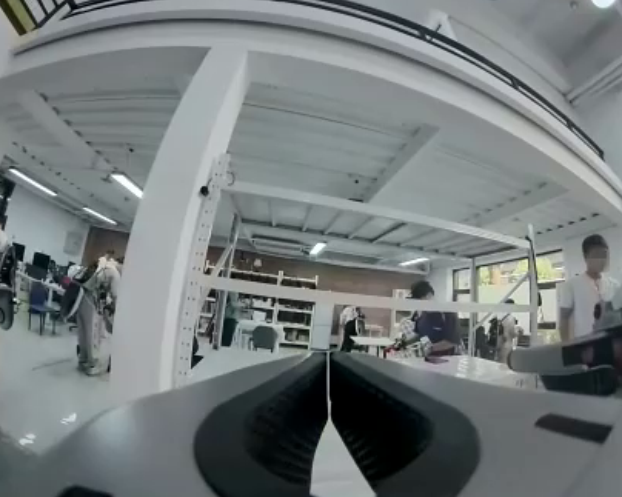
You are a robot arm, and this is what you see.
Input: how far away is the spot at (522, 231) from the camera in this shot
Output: Approx. 11.6 ft.
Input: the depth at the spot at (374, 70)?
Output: Approx. 3.7 ft.
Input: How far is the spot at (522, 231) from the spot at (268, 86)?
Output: Approx. 16.4 ft.
